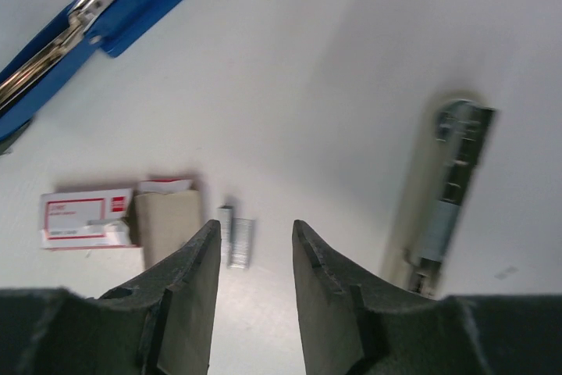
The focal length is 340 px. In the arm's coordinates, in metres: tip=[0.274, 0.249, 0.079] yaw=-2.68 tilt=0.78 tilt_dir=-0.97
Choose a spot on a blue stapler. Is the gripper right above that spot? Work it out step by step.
Blue stapler: pixel (97, 23)
Where the gripper would land: (272, 200)
Error right in the image ≈ -0.104 m
Error up in the image ≈ 0.108 m
Image right, in the arm's axes = (cos(yaw), sin(yaw)) = (cos(-2.68), sin(-2.68)) = (-0.895, -0.445)
Image up, in the arm's axes = (-sin(yaw), cos(yaw)) = (0.445, -0.895)
Move = error right × image right + error up × image up = -0.104 × (-0.895, -0.445) + 0.108 × (0.445, -0.895) = (0.141, -0.050) m
Goal = tip + move = (0.274, 0.249) + (0.141, -0.050) = (0.415, 0.199) m
Distance to move = √(0.141² + (-0.050)²) = 0.150 m
Lined up (within 0.02 m)? 0.150 ≥ 0.02, so no
